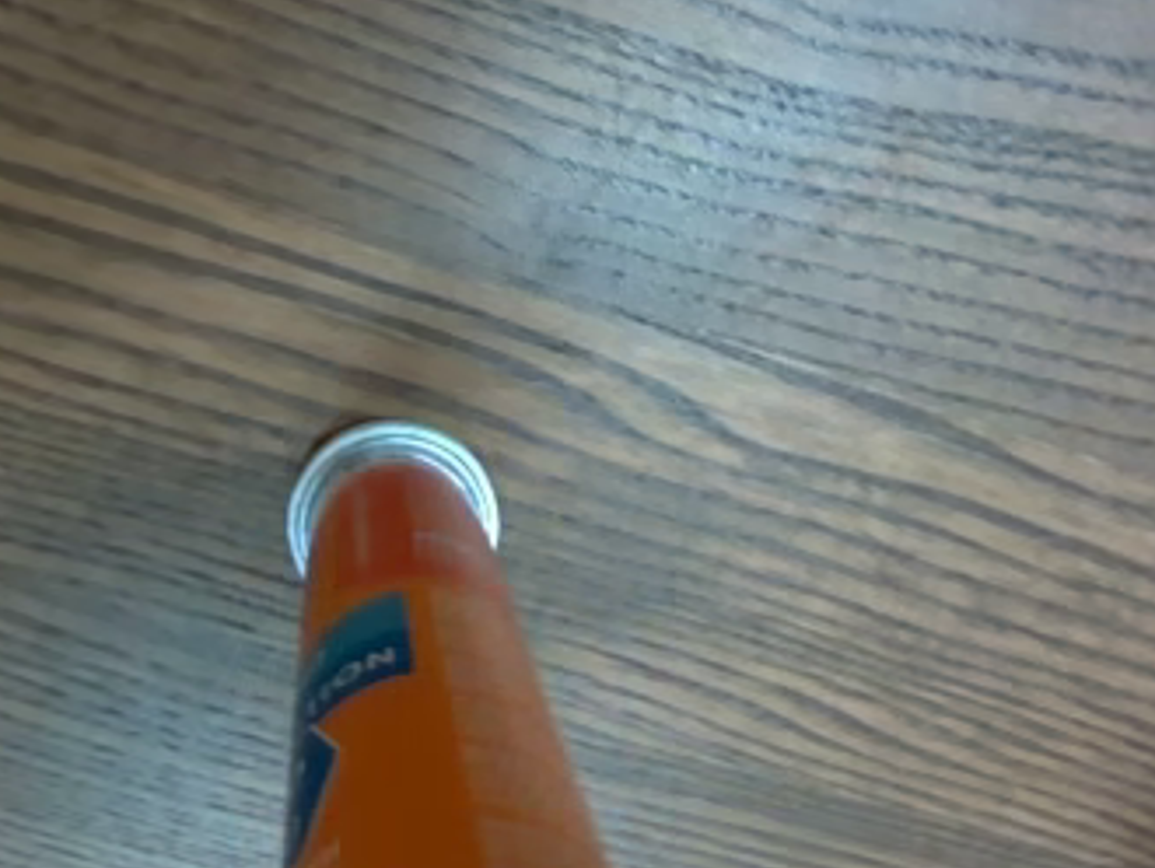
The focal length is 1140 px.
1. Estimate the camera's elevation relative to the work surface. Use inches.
7.1
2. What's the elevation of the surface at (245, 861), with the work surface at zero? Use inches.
0.0
